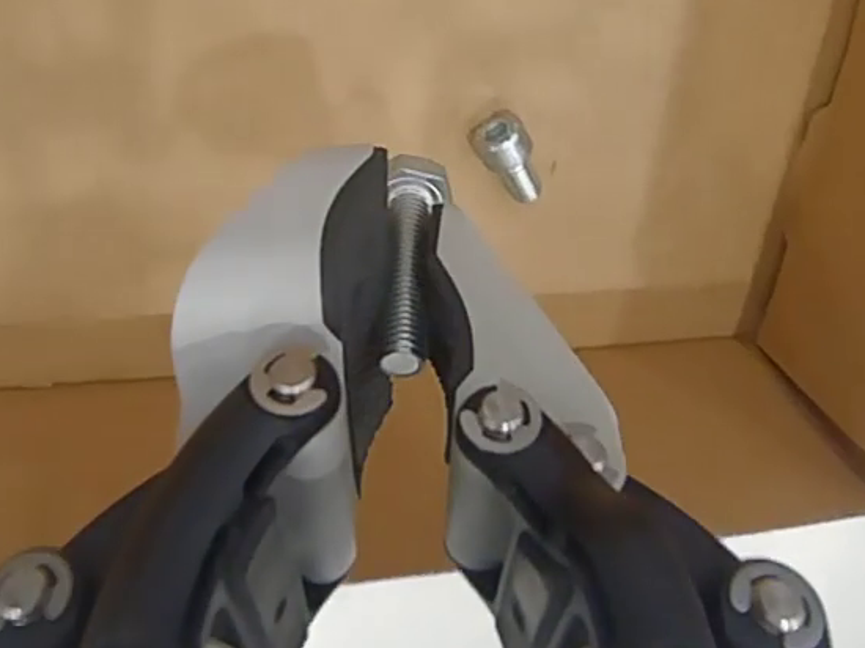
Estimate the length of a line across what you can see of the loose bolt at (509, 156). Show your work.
True size ≈ 2.4 cm
Edges: (485, 115), (536, 200)
Apparent size = √((536 - 485)² + (200 - 115)²) = 99 px
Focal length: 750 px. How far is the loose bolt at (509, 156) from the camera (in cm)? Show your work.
Distance = focal length · true size / apparent size = 750 · 2.4 / 99 = 18.2 cm
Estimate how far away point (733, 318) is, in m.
0.220
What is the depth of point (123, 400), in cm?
18.9
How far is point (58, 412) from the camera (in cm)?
18.4
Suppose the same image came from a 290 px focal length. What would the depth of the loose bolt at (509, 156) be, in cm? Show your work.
Distance = focal length · true size / apparent size = 290 · 2.4 / 99 = 7.0 cm
